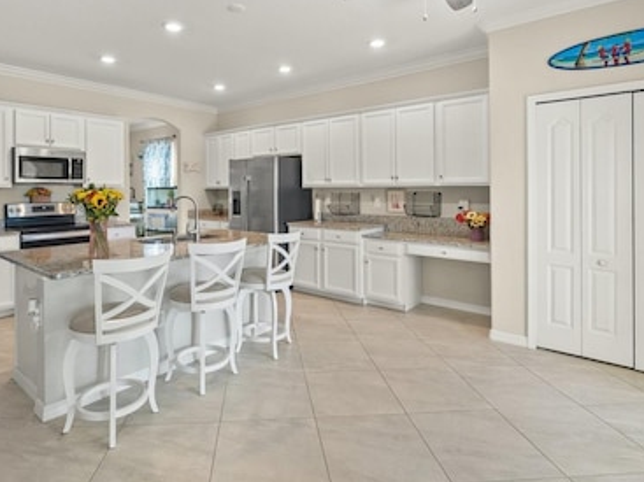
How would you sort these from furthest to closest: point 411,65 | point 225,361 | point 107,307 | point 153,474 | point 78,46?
point 411,65
point 78,46
point 225,361
point 107,307
point 153,474

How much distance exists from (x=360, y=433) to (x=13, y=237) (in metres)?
3.92

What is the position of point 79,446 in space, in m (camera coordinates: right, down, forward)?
(-1.27, 1.05, 2.20)

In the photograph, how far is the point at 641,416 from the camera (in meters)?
2.71

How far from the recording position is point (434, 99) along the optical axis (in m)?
4.35

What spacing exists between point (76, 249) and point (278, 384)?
173cm

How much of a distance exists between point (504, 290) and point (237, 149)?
4.07m

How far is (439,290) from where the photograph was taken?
491 centimetres

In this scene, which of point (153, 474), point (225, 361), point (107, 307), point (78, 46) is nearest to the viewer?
point (153, 474)

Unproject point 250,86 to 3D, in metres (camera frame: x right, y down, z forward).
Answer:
(-0.99, -2.11, 5.38)

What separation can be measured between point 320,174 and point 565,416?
3580 millimetres

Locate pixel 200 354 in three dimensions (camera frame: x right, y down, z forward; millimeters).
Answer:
(-815, 732, 2790)

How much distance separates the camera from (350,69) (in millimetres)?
4804

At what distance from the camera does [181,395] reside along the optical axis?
2.77m

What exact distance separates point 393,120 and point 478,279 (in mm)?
1947

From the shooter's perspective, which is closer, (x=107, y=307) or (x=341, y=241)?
(x=107, y=307)

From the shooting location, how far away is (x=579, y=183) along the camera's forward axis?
130 inches

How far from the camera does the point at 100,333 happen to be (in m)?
2.18

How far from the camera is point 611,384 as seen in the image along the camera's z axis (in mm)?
3094

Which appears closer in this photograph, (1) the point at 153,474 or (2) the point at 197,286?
(1) the point at 153,474

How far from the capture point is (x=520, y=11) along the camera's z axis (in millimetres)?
3279

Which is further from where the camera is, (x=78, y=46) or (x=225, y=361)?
(x=78, y=46)

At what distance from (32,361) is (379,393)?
7.32ft
